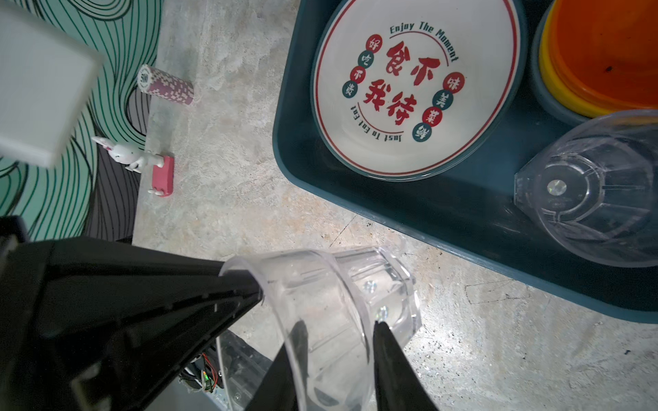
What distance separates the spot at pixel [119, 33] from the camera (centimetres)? 43.7 cm.
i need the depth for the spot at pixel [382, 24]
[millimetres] 245 mm.
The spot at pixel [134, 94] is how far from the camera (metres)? 0.487 m.
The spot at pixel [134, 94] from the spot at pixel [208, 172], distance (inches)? 10.7 in.
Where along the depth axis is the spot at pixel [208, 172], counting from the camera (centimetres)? 40.7 cm.
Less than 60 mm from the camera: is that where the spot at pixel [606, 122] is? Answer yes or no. No.
